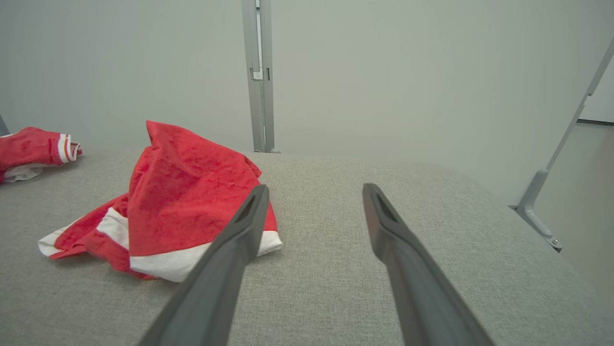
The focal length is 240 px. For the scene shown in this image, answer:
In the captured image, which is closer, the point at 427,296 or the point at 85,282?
the point at 427,296

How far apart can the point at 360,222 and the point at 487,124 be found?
699mm

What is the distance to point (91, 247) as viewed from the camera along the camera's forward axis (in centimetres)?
20.5

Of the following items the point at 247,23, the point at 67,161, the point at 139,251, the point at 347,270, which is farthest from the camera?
the point at 247,23

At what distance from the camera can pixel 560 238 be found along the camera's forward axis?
803 millimetres

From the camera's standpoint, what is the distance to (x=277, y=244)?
9.41 inches

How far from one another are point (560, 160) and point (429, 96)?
571mm

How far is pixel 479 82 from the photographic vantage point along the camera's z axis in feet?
2.21

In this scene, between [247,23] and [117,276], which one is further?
[247,23]

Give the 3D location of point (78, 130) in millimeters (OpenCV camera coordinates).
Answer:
(-771, -142, 774)

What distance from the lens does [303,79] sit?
26.83 inches

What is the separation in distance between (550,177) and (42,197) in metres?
1.36

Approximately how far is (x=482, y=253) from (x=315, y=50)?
59.4cm

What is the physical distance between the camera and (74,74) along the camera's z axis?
2.253 feet

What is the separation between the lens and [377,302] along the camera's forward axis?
21.3 centimetres

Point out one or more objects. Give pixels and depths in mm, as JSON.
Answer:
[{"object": "red shorts", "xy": [191, 182], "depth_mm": 229}]

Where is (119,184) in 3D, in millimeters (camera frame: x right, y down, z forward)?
(-277, 18, 344)

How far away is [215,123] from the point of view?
2.452 feet
